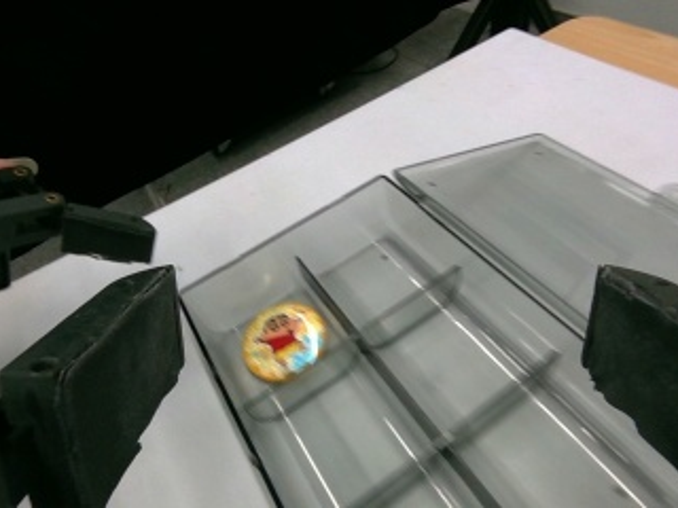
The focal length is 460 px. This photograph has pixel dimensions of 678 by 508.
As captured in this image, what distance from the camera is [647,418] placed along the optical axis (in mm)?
77

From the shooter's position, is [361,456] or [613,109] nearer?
[361,456]

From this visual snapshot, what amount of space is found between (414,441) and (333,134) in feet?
0.78

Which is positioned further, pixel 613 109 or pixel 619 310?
pixel 613 109

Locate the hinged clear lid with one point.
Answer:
[617,225]

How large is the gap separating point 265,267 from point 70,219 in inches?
3.56

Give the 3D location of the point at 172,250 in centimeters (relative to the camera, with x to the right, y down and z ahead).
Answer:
(-11.0, -0.2, 30.4)

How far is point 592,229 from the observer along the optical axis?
0.801 feet

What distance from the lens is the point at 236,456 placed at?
20.7cm

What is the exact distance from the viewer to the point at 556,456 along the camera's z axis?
179mm

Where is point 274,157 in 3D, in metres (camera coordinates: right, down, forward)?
(-0.049, -0.073, 0.349)

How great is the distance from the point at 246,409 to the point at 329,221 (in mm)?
101

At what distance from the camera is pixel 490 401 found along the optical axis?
7.77 inches

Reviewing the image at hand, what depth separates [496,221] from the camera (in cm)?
26.1

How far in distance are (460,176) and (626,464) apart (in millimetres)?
178

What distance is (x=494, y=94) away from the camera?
345 mm

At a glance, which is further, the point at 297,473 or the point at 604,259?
the point at 604,259

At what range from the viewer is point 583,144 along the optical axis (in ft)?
0.95
